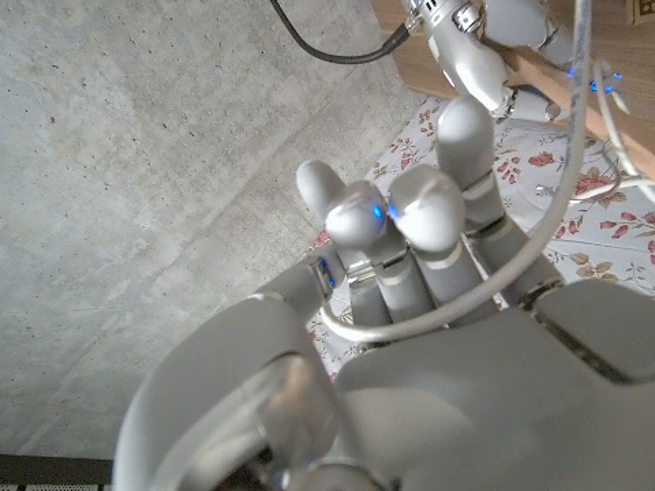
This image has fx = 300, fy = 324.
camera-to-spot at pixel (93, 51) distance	26.1 inches
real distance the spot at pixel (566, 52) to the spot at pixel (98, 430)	57.1 inches
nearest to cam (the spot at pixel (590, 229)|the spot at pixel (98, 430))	the spot at pixel (590, 229)
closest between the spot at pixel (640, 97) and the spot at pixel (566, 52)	the spot at pixel (566, 52)
